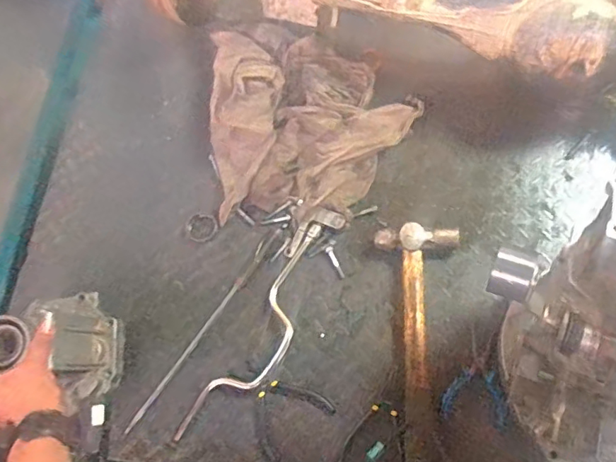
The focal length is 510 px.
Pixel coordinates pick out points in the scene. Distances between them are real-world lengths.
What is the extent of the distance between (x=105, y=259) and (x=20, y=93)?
0.343 meters

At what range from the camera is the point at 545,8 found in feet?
2.179

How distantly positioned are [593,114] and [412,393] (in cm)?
56.1

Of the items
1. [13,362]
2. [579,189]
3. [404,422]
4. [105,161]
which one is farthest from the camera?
[105,161]

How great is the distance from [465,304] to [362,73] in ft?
1.422

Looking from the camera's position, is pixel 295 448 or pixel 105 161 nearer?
pixel 295 448

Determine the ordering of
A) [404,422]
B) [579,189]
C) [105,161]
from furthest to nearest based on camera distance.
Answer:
[105,161], [579,189], [404,422]

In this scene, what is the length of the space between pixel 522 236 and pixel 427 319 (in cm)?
21.8

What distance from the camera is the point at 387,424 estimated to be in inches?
28.98

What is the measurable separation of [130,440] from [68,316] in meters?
0.198

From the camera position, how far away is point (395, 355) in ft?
2.514

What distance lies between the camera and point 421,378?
0.741 meters

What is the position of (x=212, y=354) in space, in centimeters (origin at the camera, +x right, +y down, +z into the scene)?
(-14.3, 19.0, 80.8)

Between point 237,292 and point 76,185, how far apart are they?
1.083 feet

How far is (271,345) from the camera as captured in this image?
78.9 centimetres

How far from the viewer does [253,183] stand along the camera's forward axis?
83.1 cm

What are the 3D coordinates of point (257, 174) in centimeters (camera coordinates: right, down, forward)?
(-7.7, -8.9, 82.7)

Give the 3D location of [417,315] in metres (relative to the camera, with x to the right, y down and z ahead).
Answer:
(0.169, 0.129, 0.766)

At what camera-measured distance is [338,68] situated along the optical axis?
0.897 m

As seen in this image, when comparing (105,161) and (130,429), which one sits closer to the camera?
(130,429)

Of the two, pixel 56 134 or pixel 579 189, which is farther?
pixel 56 134

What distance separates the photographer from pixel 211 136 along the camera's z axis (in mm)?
875

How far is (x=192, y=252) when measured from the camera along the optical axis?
865mm
